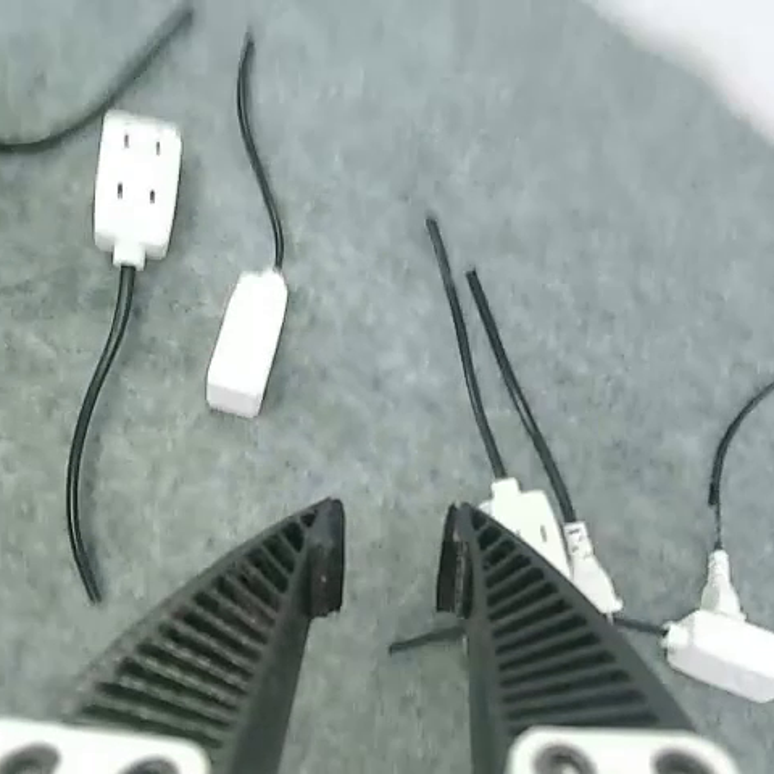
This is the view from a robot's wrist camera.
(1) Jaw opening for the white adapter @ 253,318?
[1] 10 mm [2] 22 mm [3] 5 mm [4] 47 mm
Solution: [2]
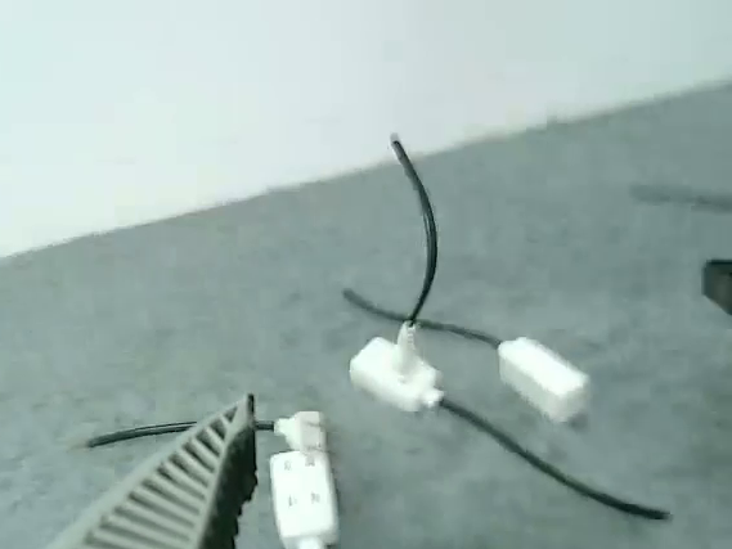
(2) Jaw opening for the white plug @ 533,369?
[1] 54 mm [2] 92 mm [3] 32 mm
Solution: [3]
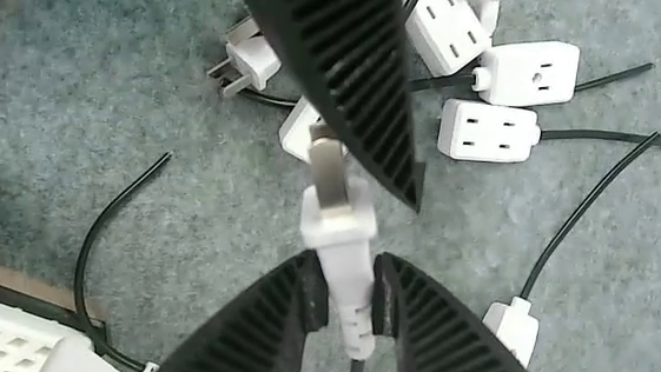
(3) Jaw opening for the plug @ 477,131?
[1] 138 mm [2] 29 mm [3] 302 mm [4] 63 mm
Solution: [2]
